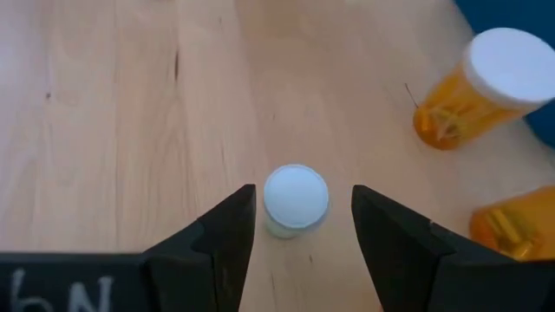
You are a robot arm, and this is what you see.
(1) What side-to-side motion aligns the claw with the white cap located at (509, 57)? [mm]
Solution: right 95 mm
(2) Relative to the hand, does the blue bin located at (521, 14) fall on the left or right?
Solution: right
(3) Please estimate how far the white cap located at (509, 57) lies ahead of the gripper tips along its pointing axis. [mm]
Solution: 38 mm
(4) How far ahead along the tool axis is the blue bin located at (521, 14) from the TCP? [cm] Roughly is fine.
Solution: 11 cm
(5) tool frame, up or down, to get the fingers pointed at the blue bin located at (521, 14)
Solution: up
